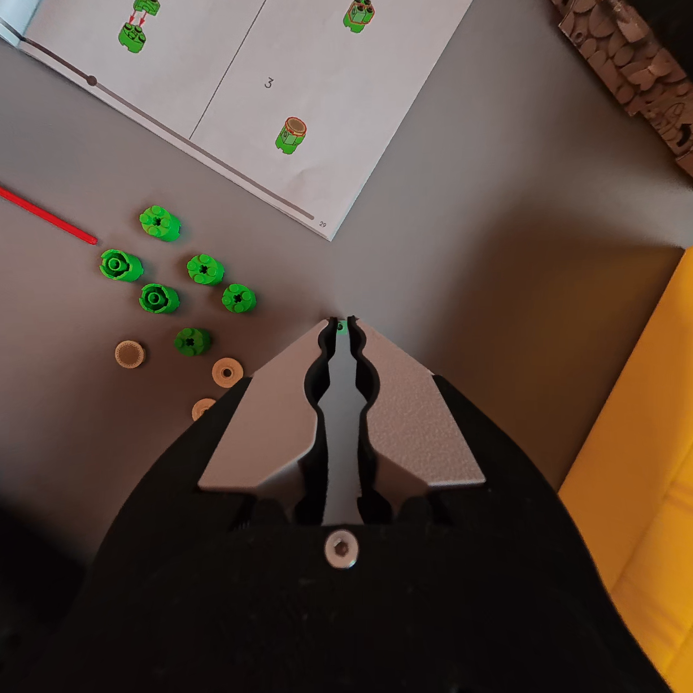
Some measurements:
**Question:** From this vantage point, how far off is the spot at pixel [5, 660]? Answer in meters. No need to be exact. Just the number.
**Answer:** 0.15

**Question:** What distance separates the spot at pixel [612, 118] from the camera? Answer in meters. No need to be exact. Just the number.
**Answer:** 0.17

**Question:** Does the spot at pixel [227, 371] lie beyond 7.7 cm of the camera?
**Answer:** Yes

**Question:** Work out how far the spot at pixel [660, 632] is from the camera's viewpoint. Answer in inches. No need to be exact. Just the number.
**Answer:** 4

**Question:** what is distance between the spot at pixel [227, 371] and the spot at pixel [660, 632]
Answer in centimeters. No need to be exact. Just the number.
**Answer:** 22

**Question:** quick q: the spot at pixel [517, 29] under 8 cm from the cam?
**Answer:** No

